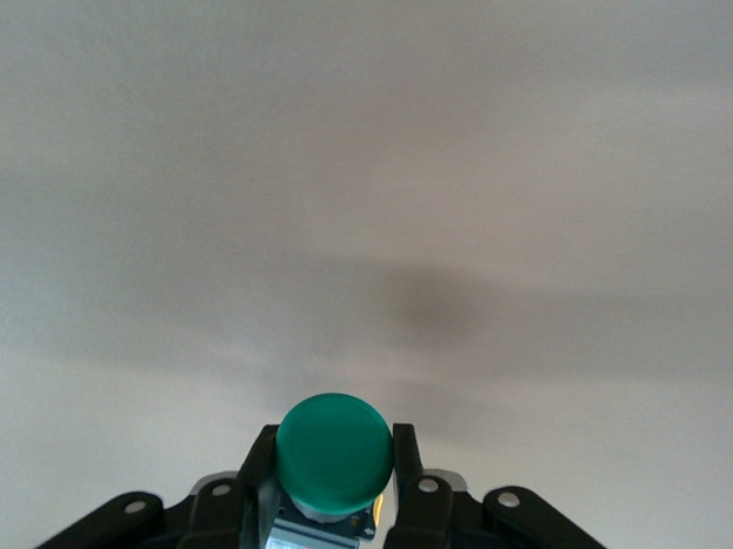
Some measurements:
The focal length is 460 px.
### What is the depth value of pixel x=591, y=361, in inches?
~7.2 inches.

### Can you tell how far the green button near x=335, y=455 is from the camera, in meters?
~0.131 meters.

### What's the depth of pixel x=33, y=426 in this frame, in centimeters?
~32.0 centimeters.

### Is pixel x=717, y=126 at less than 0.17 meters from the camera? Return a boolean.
True

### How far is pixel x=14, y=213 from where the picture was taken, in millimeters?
~195 millimeters.

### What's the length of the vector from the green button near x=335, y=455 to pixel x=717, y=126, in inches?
~5.5 inches.

